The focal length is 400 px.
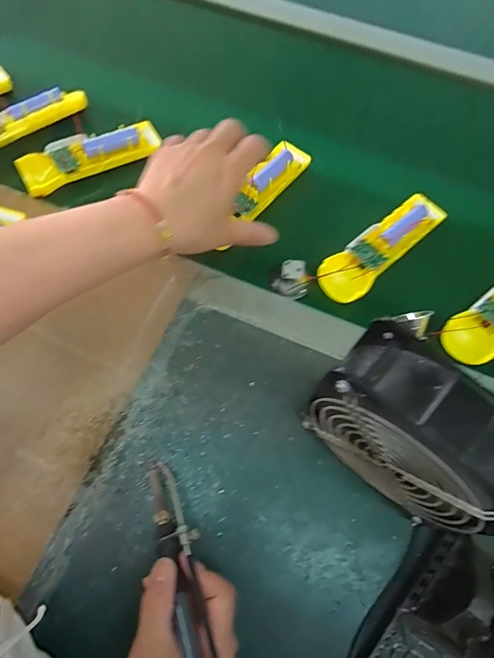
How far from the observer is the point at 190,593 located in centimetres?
25.4

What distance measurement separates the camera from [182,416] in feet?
1.216

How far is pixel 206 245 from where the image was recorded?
1.055 ft

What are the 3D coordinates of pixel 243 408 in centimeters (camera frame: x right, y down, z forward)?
(-0.5, 7.9, 37.8)

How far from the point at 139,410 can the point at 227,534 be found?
139mm

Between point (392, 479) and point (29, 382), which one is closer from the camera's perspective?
point (392, 479)

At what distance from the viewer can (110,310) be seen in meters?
0.398

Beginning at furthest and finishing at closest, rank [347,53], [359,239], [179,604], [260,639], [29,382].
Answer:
[347,53]
[359,239]
[29,382]
[260,639]
[179,604]

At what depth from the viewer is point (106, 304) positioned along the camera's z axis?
15.66 inches

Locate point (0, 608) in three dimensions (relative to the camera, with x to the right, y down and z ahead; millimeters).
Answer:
(-169, 191, 240)

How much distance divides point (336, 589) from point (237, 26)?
0.686m

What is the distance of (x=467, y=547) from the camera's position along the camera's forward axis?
0.304 m

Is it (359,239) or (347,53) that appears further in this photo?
(347,53)

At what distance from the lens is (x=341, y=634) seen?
30.4cm

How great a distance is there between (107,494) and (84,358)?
132 millimetres

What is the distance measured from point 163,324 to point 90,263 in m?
0.141

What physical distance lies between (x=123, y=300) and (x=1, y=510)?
0.221 meters

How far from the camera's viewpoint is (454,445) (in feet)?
0.738

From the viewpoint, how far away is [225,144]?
33.0 centimetres

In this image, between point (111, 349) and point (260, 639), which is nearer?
point (260, 639)

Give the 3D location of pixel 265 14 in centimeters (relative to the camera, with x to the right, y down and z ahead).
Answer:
(2.1, -41.0, 59.8)

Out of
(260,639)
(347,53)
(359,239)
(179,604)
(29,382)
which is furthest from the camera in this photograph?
(347,53)

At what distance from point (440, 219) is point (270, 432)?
0.952 feet
